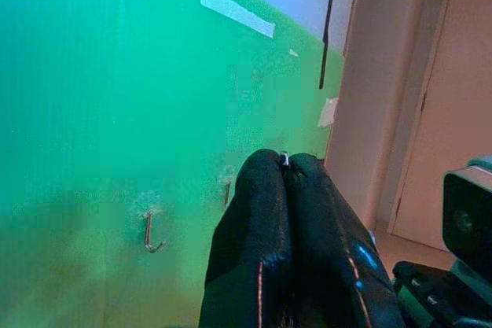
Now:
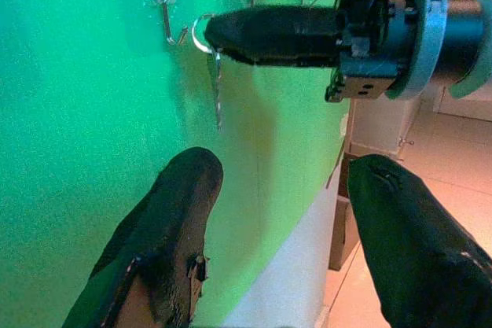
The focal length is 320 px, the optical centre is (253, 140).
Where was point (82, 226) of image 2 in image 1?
out of view
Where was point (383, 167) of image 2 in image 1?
on the gripper
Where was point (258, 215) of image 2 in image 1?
out of view
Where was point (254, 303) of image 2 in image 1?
out of view
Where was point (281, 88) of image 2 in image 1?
hidden
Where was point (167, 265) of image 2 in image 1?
on the gripper
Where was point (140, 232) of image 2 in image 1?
on the gripper
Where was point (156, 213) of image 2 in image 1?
on the gripper
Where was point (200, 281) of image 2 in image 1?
on the gripper
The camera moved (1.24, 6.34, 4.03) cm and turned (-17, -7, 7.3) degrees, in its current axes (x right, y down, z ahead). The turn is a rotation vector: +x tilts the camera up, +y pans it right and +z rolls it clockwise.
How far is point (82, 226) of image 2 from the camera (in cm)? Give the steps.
In image 1: out of view, so can't triangulate
Estimated depth ≈ 15.8 cm
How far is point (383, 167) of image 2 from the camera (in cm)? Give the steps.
In image 1: it moves with the camera, so can't triangulate
Estimated depth ≈ 8.6 cm
